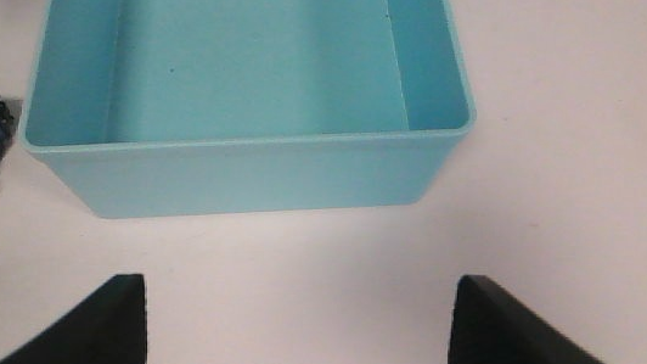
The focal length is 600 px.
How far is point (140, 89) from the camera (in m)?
0.443
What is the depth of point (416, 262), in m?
0.387
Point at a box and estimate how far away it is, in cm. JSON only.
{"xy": [249, 52], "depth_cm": 46.0}
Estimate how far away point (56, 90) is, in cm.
35.1
